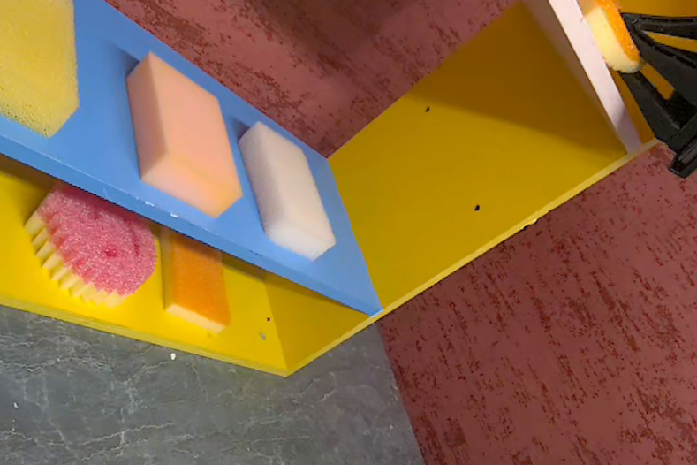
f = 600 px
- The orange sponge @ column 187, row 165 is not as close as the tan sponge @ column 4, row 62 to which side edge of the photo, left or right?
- Left
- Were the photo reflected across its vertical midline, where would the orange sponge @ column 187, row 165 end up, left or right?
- Right
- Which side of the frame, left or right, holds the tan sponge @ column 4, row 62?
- Left
